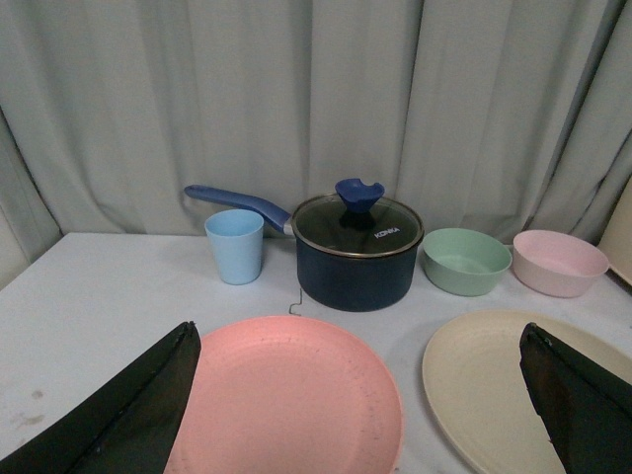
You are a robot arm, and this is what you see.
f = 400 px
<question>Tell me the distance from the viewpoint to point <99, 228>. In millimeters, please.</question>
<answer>654 mm</answer>
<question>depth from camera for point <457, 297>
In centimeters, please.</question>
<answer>53.3 cm</answer>
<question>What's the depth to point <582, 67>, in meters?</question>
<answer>0.475 m</answer>
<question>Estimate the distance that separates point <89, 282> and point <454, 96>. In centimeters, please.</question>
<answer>55.1 cm</answer>
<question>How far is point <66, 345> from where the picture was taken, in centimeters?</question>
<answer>44.9 cm</answer>
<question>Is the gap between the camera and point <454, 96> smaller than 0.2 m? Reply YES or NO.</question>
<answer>NO</answer>
